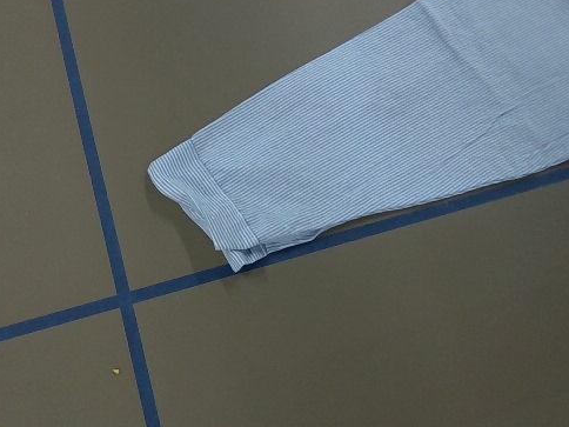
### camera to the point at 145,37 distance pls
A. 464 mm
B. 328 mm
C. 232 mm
A

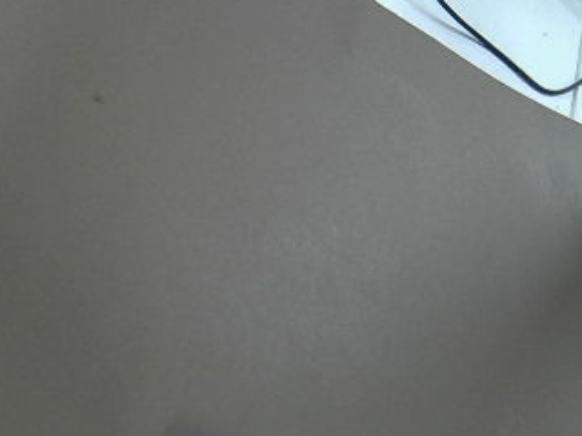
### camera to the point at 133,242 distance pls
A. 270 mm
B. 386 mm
A

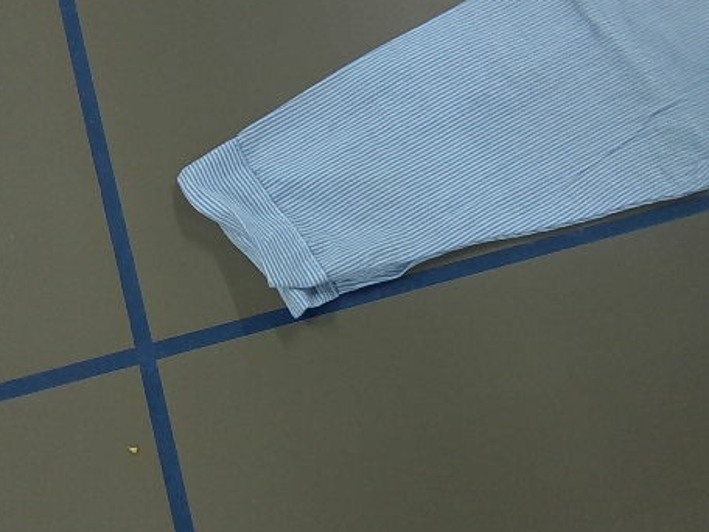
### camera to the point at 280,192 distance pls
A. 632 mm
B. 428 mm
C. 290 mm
B

